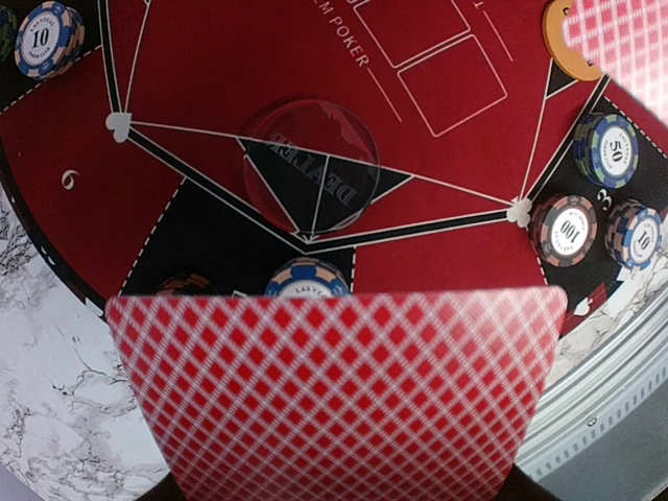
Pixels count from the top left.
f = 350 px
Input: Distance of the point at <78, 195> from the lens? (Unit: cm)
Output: 15 centimetres
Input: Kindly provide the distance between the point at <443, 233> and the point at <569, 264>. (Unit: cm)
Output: 8 centimetres
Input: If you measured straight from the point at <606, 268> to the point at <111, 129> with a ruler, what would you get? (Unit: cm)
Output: 30 centimetres
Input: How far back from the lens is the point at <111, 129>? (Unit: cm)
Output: 14 centimetres
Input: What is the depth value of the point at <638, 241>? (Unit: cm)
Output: 16 centimetres
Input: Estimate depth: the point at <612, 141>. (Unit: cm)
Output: 14 centimetres
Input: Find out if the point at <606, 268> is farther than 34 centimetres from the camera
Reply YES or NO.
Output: NO
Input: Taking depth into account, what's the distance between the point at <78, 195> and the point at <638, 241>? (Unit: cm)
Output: 32 centimetres
